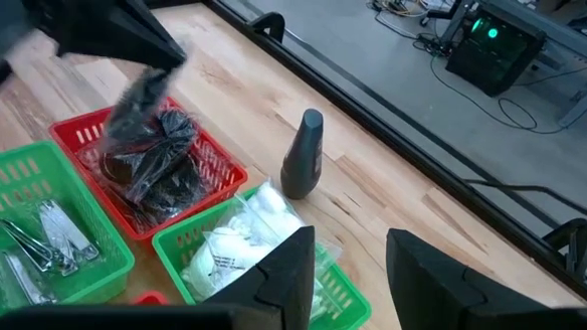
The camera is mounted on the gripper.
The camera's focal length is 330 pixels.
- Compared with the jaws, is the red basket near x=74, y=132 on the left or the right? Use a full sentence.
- To center on the red basket near x=74, y=132, the arm must translate left.
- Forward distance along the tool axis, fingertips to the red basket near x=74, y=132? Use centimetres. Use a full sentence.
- The axial distance from the jaws to the red basket near x=74, y=132 is 21.2 cm.
